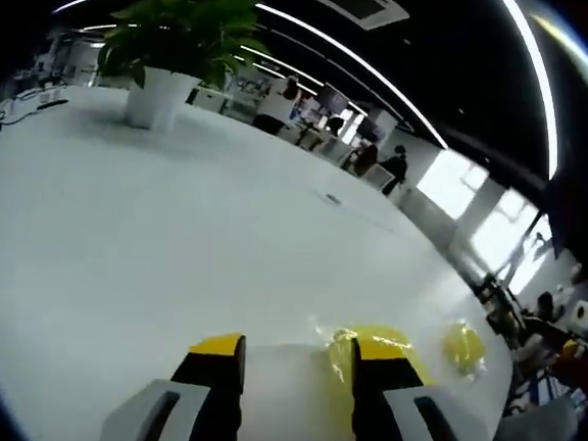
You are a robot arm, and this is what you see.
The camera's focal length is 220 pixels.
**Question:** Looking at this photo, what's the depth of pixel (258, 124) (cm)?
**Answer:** 250 cm.

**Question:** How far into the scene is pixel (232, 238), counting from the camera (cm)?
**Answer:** 21 cm.

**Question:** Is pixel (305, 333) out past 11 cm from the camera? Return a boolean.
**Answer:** True

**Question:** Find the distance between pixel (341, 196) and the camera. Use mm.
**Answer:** 594 mm.

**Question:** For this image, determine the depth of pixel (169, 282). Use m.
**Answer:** 0.13 m.

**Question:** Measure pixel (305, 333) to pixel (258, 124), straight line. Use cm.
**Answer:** 272 cm.

